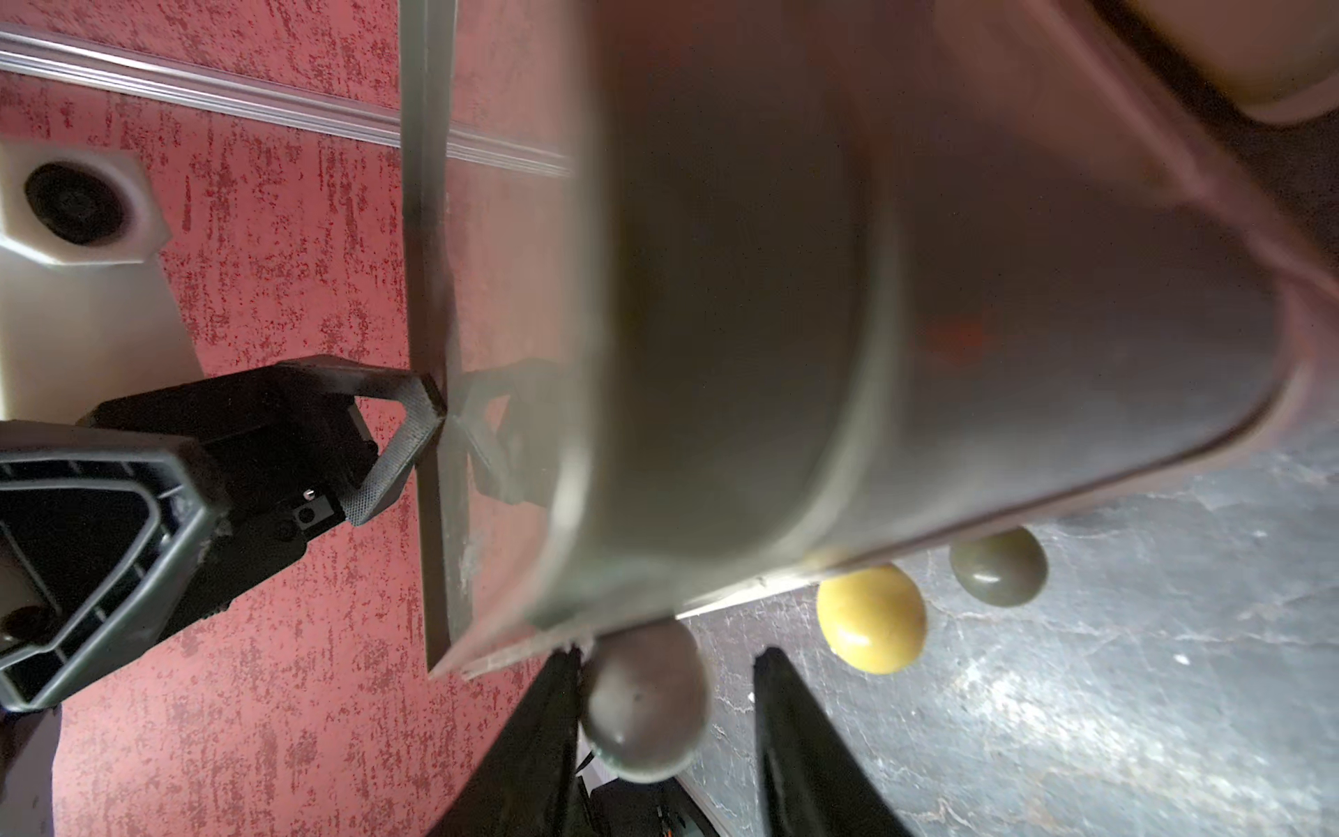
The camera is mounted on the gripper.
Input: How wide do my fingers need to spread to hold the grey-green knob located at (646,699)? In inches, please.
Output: 0.9
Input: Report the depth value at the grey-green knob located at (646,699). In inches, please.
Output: 3.3
